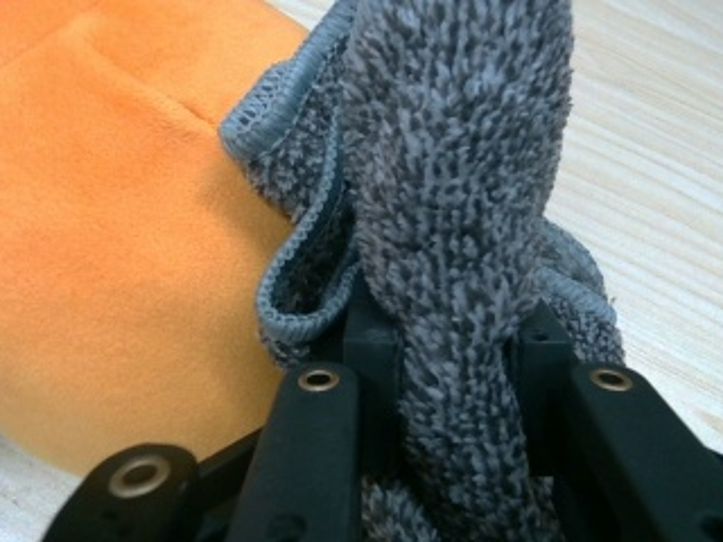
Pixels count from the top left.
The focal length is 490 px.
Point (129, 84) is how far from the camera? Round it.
12 cm
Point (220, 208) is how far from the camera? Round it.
10 cm
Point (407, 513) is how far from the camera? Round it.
8 cm
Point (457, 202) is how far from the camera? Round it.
7 cm
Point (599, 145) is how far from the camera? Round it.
23 cm
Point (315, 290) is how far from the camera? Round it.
9 cm
